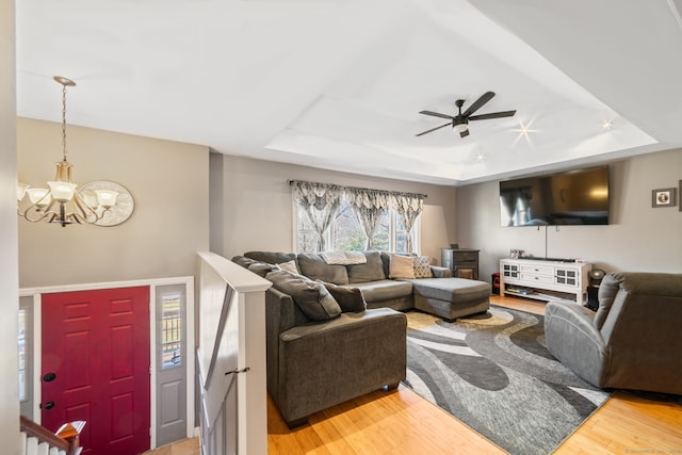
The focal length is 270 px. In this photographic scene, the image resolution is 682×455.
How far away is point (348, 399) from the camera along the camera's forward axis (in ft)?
6.71

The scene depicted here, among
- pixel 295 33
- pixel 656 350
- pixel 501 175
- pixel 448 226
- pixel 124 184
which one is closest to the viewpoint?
pixel 295 33

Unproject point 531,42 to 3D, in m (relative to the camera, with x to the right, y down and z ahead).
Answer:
(1.11, -1.08, 1.56)

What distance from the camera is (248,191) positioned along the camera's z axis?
13.4 feet

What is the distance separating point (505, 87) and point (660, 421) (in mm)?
2883

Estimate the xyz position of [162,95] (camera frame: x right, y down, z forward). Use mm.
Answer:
(-1427, -1056, 2131)

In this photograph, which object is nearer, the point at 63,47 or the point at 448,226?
the point at 63,47

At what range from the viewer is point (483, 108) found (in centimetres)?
305

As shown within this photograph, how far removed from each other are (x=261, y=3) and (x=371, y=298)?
3415mm

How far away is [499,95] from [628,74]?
1017mm

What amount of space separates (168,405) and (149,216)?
6.79 ft

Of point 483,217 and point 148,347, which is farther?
point 483,217

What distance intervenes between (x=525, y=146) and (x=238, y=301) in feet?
16.6

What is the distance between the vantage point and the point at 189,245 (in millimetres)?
3127

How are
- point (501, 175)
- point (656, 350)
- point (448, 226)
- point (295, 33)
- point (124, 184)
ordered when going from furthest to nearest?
point (448, 226), point (501, 175), point (124, 184), point (656, 350), point (295, 33)

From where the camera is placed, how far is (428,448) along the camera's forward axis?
169 centimetres

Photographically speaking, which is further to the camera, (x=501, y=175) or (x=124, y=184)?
(x=501, y=175)

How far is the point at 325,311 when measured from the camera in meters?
2.04

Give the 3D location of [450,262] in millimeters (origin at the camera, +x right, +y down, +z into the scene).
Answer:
(2271, 731, 5543)

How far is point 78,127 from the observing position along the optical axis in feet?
8.73

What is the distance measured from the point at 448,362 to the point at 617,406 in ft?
3.99

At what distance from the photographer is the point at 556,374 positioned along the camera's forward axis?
2.45 metres

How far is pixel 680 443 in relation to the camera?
1646 millimetres
